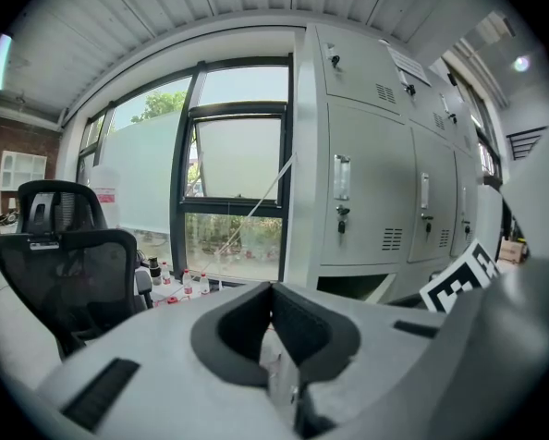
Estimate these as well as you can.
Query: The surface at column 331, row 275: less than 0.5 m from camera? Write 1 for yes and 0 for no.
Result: 1
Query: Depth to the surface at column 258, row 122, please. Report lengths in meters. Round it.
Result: The camera is 1.02 m from the surface at column 258, row 122.
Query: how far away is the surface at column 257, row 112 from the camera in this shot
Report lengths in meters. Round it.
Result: About 0.94 m from the camera.
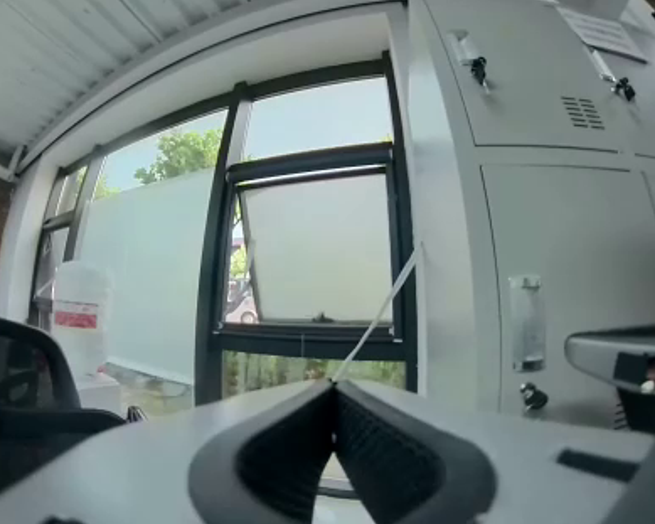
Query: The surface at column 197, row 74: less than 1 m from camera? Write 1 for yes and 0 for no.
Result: 0
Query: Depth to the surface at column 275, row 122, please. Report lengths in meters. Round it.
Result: The camera is 1.39 m from the surface at column 275, row 122.
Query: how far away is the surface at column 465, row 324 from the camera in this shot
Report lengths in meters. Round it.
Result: About 0.29 m from the camera.
